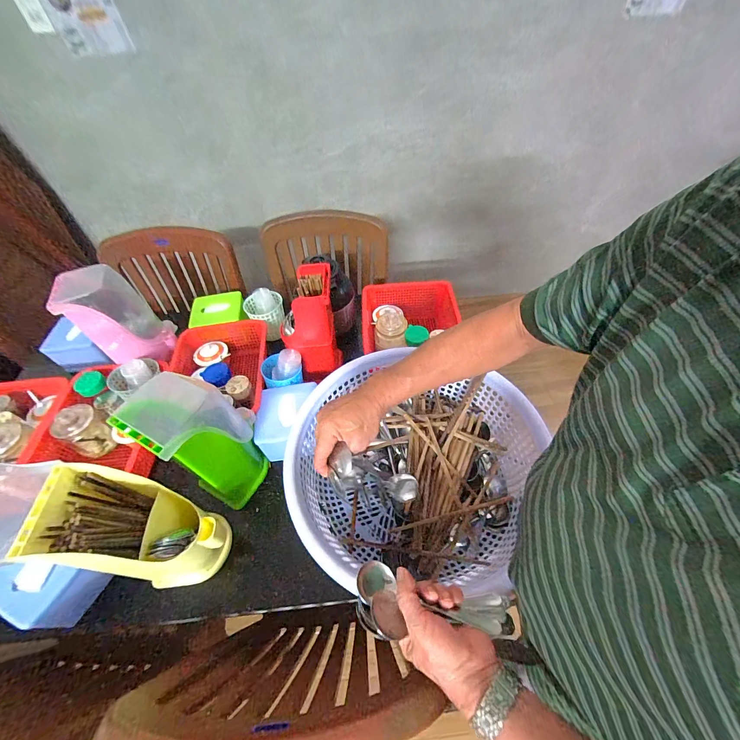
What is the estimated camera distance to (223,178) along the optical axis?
1.463 m

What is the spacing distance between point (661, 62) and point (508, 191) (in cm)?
55.6

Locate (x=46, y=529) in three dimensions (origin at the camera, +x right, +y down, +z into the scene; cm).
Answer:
(-37.3, 18.4, 37.4)

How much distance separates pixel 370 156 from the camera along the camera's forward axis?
1377 millimetres

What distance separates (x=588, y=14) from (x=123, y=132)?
1595mm

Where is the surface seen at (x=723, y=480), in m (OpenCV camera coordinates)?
(0.187, 0.058, 0.172)

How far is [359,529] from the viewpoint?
1.947 ft

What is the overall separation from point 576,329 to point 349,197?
4.649 ft

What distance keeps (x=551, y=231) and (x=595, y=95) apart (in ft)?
1.691

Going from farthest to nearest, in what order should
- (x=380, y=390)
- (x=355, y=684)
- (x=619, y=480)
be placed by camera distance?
(x=355, y=684) → (x=380, y=390) → (x=619, y=480)

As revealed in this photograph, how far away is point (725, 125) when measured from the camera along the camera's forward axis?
46.62 inches

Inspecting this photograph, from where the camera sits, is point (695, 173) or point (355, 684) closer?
point (355, 684)

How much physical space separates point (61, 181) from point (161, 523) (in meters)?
1.503

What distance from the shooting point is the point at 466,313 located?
184.9cm

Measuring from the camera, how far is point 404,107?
119.1 centimetres

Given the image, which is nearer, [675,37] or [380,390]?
[380,390]

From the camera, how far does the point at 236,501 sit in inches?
24.89

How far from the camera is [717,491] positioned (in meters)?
0.174

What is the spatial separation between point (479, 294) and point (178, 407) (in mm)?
1700

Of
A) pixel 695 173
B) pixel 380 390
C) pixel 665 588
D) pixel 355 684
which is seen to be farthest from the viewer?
pixel 695 173

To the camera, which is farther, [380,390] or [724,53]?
[724,53]

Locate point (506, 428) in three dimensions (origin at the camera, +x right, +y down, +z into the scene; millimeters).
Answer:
(263, 113, 628)

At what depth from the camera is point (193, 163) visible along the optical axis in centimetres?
136.1
